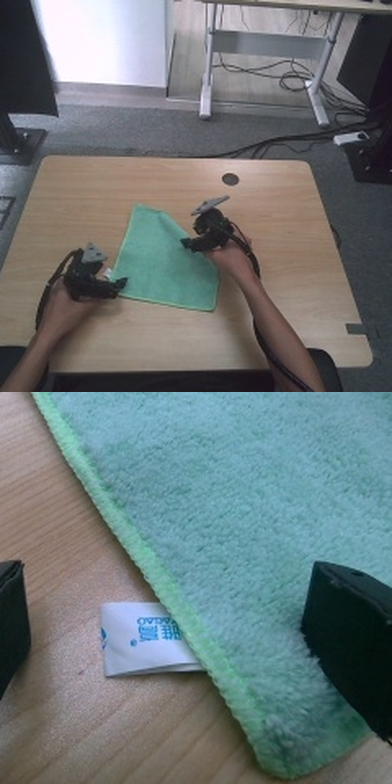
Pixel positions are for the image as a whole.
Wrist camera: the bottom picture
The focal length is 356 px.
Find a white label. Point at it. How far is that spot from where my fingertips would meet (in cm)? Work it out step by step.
Where the fingertips would meet: at (159, 573), depth ≈ 10.8 cm
White label: at (144, 646), depth ≈ 9.2 cm
Ahead = object depth − fingertip depth = 9.2 − 10.8 = -1.6 cm
Right of the fingertips ≈ -0.5 cm
Down from the fingertips ≈ 2.0 cm
Distance = √(ahead² + right² + down²) = √((-1.6)² + (-0.5)² + 2.0²) = 2.6 cm
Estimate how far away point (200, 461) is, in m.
0.119
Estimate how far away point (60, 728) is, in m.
0.092
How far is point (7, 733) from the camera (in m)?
0.091
